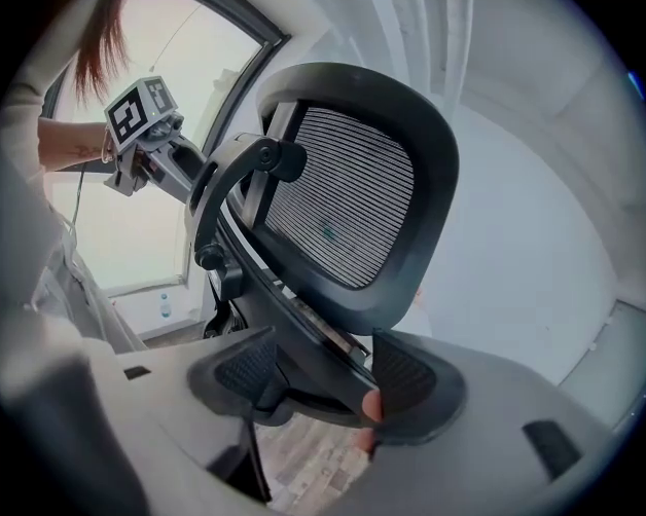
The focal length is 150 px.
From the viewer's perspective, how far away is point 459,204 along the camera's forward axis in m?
0.916

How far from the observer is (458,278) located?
97.1 cm

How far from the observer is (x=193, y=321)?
78.5 centimetres

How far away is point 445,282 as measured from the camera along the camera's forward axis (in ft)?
3.347

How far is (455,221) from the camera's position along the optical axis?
0.947 metres

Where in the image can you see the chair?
[352,200]

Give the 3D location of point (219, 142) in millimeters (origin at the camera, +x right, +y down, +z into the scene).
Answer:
(-499, -557, 559)

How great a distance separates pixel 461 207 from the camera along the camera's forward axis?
911mm

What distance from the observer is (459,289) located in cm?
97.1

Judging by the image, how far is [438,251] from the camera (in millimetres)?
1031
